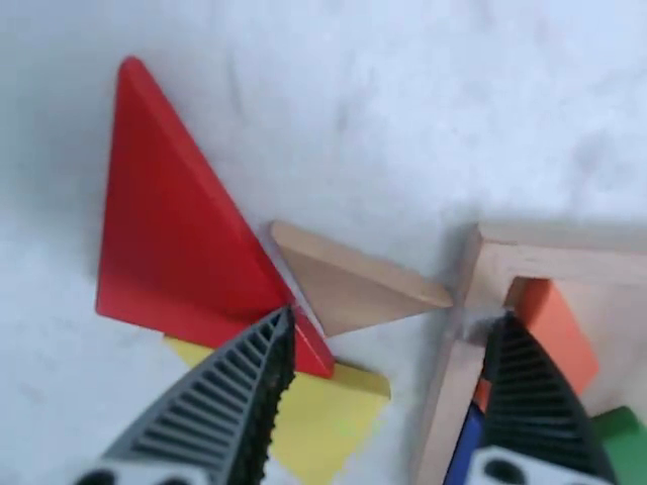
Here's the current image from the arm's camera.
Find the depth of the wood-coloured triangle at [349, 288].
12.2 cm.
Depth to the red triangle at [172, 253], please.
11.9 cm.
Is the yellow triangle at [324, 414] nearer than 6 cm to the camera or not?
No.
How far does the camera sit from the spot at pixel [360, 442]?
15.0 cm.
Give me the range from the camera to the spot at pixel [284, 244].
11.6 cm.
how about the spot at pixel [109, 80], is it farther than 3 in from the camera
Yes.
